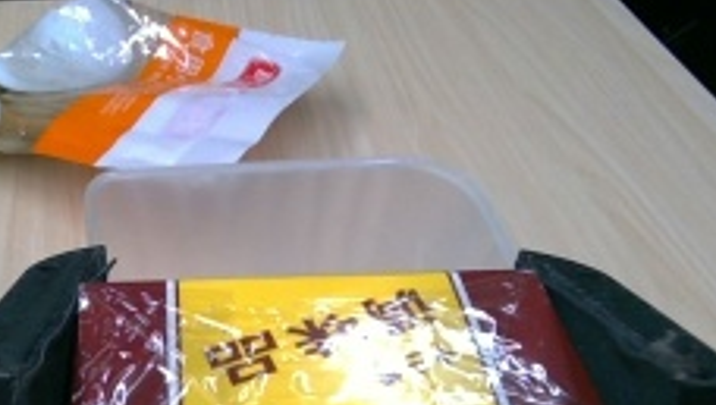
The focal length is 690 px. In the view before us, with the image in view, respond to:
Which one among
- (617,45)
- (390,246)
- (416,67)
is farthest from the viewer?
(617,45)

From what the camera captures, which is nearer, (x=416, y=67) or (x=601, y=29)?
(x=416, y=67)

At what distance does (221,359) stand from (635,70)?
45.5cm

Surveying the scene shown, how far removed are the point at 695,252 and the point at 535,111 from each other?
4.68 inches

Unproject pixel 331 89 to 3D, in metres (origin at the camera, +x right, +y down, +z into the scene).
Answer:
(-0.017, -0.067, 0.415)

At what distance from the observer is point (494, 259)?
0.701 ft

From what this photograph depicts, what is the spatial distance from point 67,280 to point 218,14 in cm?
40.9

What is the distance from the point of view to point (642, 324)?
82 millimetres

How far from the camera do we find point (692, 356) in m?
0.075

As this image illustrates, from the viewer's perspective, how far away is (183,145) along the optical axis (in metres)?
0.289

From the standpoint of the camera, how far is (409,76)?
0.437m

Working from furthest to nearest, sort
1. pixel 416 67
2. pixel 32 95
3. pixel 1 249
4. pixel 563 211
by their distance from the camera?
pixel 416 67 > pixel 563 211 > pixel 32 95 > pixel 1 249

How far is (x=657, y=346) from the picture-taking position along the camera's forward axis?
0.077m

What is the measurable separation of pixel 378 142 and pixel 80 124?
0.161 metres

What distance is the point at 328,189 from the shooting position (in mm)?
231

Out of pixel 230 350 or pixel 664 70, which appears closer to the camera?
pixel 230 350

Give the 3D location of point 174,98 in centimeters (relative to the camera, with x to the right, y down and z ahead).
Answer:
(-8.7, -4.9, 31.7)

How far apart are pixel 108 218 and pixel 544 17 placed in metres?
0.388

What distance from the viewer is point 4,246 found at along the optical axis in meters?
0.292

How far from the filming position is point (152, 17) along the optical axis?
376 mm

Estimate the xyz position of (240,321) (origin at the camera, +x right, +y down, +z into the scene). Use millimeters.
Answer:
(-14, 14, 79)

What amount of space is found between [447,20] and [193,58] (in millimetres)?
201
